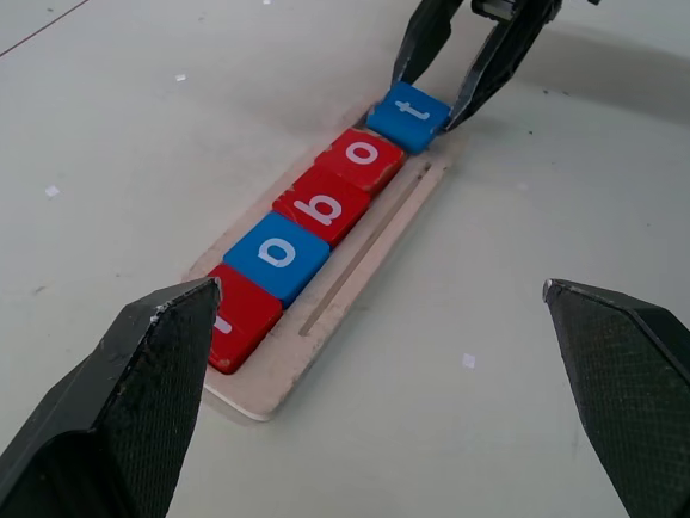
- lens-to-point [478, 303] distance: 18.8 cm
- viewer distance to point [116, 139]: 23.0 cm
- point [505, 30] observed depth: 21.4 cm
